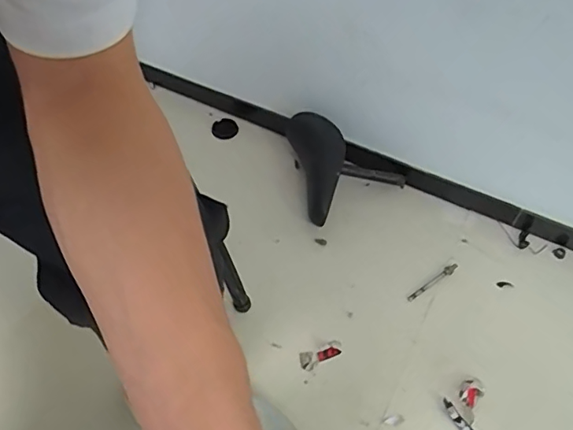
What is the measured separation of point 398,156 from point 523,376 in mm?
420

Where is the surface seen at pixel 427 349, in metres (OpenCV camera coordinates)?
(0.222, 0.210, 0.805)

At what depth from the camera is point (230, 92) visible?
109.1 cm

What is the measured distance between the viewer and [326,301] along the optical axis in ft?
2.787

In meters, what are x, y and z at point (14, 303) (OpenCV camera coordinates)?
(-0.449, 0.146, 0.857)

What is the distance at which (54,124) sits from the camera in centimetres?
28.3

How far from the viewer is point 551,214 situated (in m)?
0.892

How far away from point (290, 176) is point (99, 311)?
78.6cm

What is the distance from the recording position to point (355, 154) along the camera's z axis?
1002mm

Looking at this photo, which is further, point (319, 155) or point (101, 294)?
point (319, 155)

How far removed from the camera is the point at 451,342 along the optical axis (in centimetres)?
81.5

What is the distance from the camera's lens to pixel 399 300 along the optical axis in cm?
86.0

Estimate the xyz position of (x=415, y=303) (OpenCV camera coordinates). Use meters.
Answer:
(0.216, 0.147, 0.856)

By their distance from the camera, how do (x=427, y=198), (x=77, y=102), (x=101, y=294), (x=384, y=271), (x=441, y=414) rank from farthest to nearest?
(x=427, y=198)
(x=384, y=271)
(x=441, y=414)
(x=77, y=102)
(x=101, y=294)

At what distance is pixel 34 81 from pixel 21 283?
686mm

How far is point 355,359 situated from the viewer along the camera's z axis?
793mm

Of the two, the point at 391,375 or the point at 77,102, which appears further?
the point at 391,375

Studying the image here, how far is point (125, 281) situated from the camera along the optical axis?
0.236m

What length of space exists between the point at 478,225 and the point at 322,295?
33.0 centimetres

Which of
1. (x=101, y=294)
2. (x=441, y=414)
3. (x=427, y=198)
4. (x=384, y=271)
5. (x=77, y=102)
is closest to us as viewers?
(x=101, y=294)

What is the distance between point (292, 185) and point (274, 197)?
0.138 ft

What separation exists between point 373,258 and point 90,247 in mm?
701

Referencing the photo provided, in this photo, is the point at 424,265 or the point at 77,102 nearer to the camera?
the point at 77,102
